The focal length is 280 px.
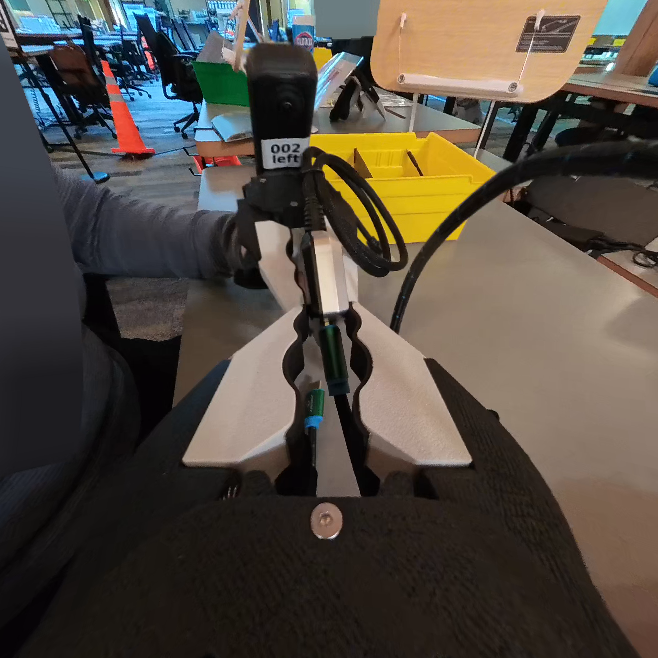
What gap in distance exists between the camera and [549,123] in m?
1.884

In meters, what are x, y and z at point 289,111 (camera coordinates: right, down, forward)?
(-0.028, -0.152, 0.193)

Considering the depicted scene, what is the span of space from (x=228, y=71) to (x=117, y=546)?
3.902ft

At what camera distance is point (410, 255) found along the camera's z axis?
41.1cm

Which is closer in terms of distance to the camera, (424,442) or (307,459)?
(424,442)

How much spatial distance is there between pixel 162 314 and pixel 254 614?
1.524m

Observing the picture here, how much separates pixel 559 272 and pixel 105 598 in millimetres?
512

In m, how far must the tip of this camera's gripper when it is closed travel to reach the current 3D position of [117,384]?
0.291

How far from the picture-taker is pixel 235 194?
0.553 metres

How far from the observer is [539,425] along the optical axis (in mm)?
237

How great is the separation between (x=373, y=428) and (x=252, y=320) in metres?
0.268

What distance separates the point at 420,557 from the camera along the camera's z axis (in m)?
0.045

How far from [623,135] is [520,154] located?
59.3 centimetres

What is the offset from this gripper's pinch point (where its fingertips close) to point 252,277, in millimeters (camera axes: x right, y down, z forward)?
(-91, -48, 176)

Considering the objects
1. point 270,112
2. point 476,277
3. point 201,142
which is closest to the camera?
point 270,112

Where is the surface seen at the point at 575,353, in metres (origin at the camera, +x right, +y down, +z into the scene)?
(0.260, 0.026, 0.292)

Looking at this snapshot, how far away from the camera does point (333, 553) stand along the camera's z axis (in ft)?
0.151

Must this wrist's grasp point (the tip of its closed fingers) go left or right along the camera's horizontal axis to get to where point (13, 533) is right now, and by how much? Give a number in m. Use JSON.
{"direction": "left", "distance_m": 0.236}

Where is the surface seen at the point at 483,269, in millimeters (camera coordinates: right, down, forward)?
(218, -85, 391)

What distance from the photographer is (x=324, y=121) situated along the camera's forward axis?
2.550ft

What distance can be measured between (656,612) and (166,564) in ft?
0.910

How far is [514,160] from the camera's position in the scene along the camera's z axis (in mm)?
2005

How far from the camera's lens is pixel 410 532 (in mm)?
48

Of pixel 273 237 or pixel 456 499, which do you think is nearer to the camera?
pixel 456 499

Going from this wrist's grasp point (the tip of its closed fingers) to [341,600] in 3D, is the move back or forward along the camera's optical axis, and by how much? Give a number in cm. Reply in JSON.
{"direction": "back", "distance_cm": 11.2}

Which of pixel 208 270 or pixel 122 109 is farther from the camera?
pixel 122 109

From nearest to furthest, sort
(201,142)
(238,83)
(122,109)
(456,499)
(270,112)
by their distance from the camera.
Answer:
(456,499) < (270,112) < (201,142) < (238,83) < (122,109)
